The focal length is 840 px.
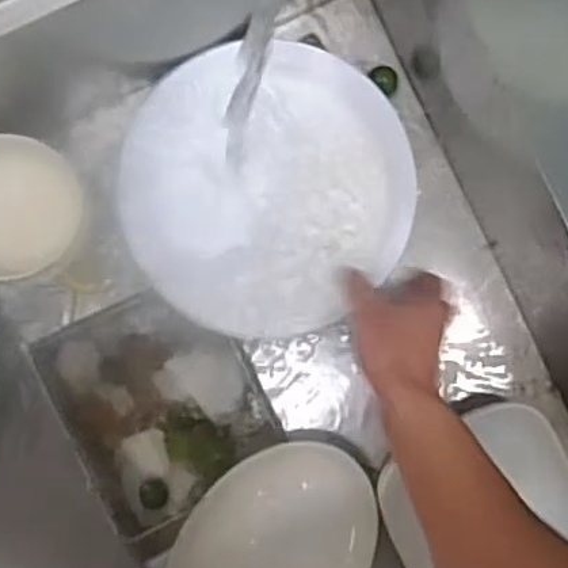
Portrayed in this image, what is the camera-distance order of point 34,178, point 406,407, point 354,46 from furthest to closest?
1. point 354,46
2. point 34,178
3. point 406,407

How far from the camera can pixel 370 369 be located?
0.568 meters

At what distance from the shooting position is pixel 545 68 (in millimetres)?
655

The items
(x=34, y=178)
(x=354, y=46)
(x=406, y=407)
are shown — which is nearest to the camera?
(x=406, y=407)

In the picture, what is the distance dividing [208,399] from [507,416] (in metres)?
0.259

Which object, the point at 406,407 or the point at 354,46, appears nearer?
the point at 406,407

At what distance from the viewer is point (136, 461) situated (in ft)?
2.410

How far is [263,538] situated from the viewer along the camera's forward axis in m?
0.681

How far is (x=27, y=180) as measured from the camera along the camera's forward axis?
630 mm

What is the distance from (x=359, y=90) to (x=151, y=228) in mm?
201

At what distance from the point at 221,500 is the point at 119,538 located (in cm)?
8.5

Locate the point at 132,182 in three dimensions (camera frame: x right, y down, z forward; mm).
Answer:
(-119, -81, 687)

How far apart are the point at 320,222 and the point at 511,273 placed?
16.6 centimetres

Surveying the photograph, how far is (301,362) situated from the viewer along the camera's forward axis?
695 millimetres

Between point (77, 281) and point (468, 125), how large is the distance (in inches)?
13.40

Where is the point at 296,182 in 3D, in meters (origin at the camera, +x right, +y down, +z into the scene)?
(0.011, -0.082, 0.680)

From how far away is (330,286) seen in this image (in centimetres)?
68.1

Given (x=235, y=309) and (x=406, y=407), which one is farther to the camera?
(x=235, y=309)

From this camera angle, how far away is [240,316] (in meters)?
0.685

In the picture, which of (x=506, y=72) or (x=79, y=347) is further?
(x=79, y=347)

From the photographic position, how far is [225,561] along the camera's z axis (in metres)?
0.679

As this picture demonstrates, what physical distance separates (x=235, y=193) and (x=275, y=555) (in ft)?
0.963

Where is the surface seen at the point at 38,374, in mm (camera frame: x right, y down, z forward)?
(-199, 75, 714)
